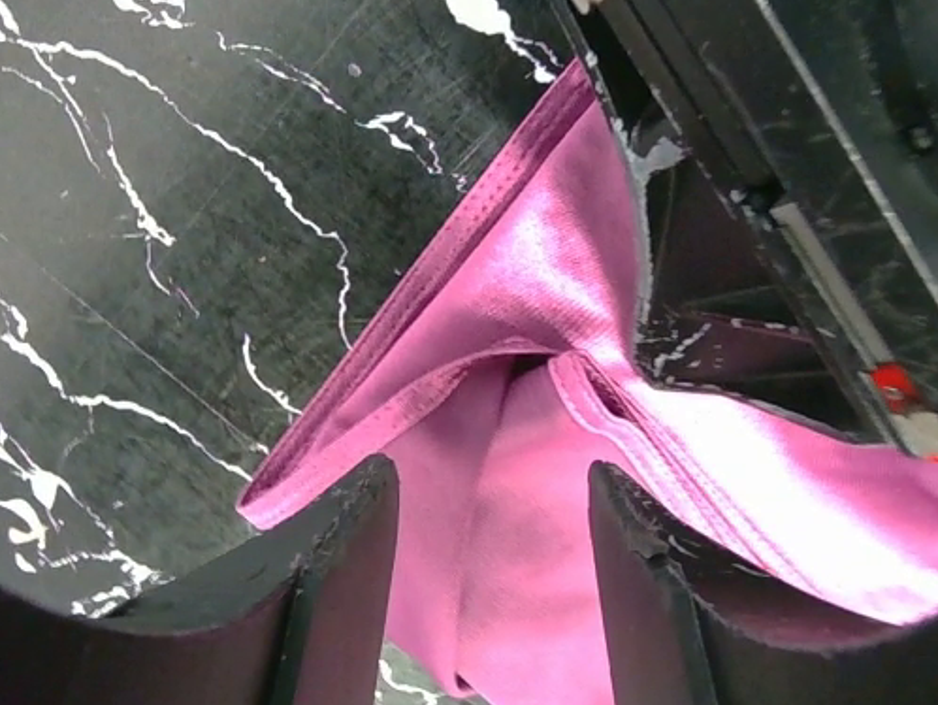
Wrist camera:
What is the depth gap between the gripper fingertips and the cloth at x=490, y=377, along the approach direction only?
About 45 mm.
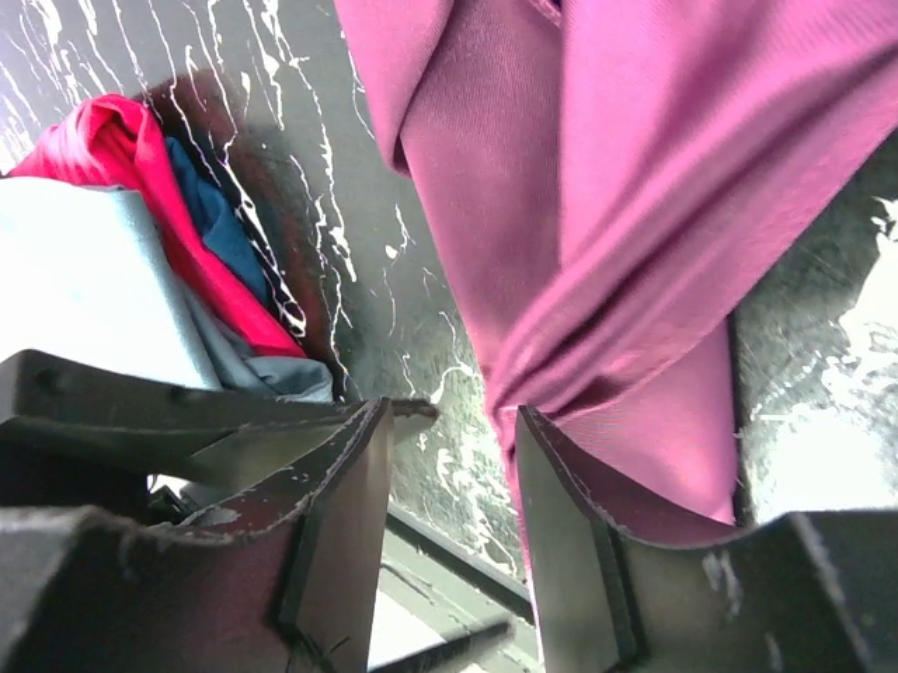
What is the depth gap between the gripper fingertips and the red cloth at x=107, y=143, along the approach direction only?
About 161 mm.
